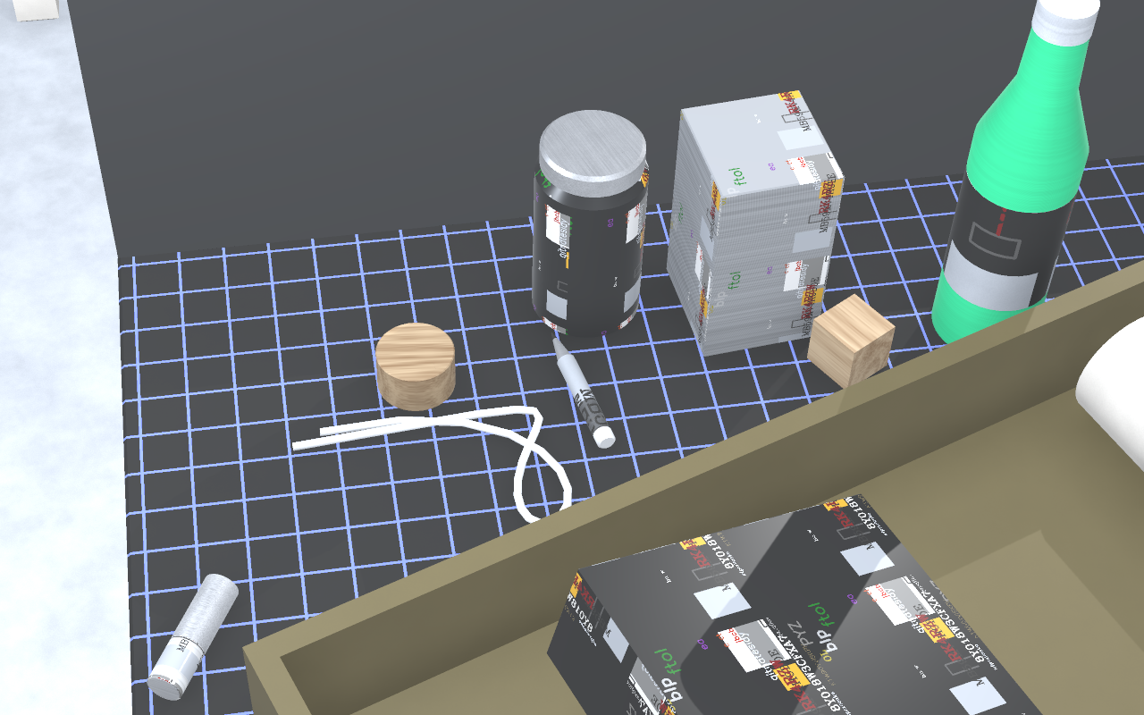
How far off is the box at pixel x=752, y=221 from whoever took this picture? Round it.
=> 106 centimetres.
Compute the depth of the surface at x=388, y=399 in camera coordinates. Round it.
=> 110 centimetres.
The battery at pixel x=192, y=637 or the surface at x=850, y=138: which one is farther away from the camera?
=> The surface at x=850, y=138.
So how far away from us is the jar at pixel x=589, y=222 in this picture? Round it.
=> 106 centimetres.
How far from the battery at pixel x=192, y=637 is the box at pixel x=752, y=221? Round it.
=> 36 centimetres.
